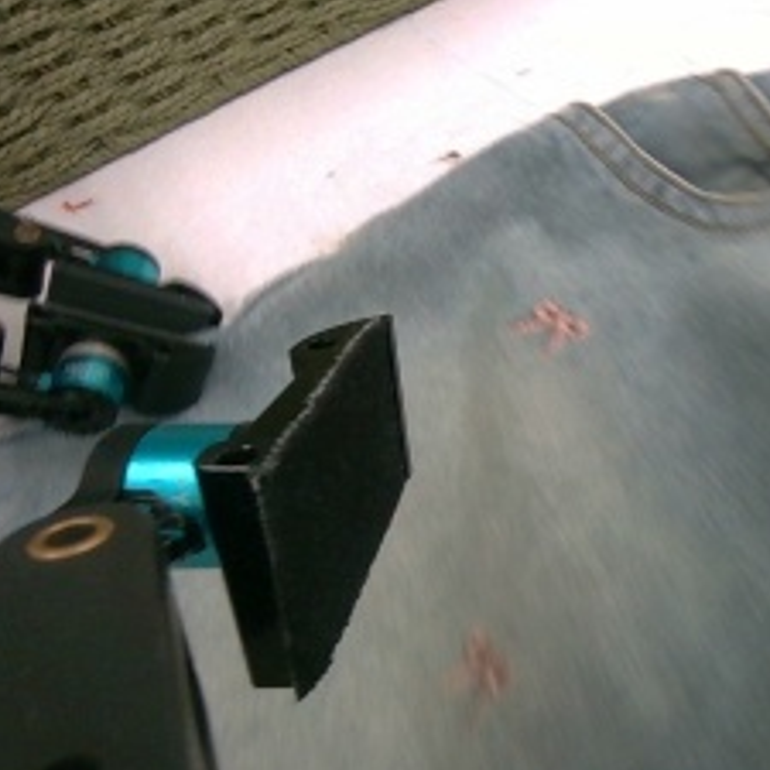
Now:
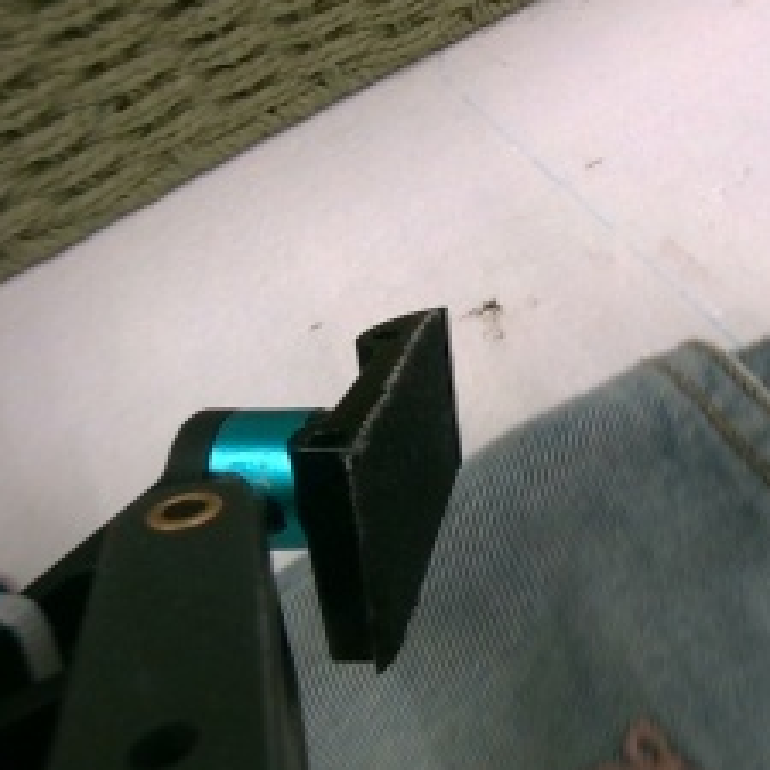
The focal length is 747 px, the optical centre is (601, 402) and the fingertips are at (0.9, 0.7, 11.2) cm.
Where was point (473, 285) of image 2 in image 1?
[440, 144]
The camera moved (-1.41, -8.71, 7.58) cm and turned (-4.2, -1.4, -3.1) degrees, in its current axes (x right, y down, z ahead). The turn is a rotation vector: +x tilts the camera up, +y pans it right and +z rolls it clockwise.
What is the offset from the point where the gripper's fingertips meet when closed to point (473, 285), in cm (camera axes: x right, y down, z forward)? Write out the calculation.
In image 1: (440, 144)
Lens distortion: small
Corrected for the turn = (440, 144) rotated by (4.2, 1.4, 3.1) degrees = (471, 74)
Parallax in y = 74 − 285 = -211 px
Pixels from centre = 74 − 402 = -328 px
Depth = (focal length × move down − pixels from centre × move ahead) / parallax = (747 × (-8.71) − (-328) × 7.58) / (-211) = (-6506.37 − (-2486.24)) / (-211) = -4020.13 / (-211) = 19.1 cm
Right of the camera = (x − centre x) × depth / focal length = (473 − 601) × 19.1 / 747 = -3.3 cm
Down from the camera = (y − centre y) × depth / focal length = (285 − 402) × 19.1 / 747 = -3.0 cm
From the fingertips = (right, down, depth) − fingertips = (-3.3, -3.0, 19.1) − (0.9, 0.7, 11.2) = (-4.2, -3.7, 7.9) cm
Between the fingers? no
